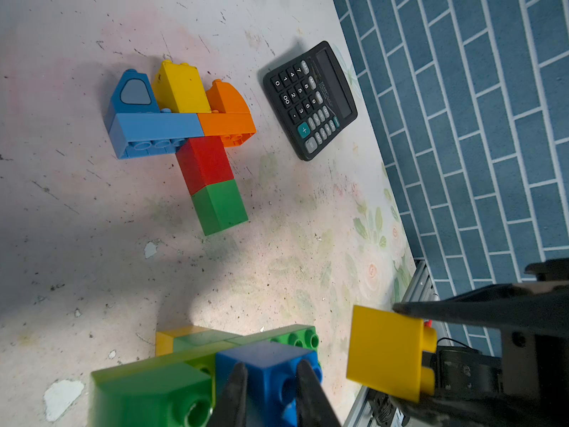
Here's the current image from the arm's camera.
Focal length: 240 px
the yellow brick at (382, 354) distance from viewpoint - 4.0 in
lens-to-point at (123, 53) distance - 8.0 in
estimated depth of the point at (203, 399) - 3.1 in
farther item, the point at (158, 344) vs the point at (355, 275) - the point at (355, 275)
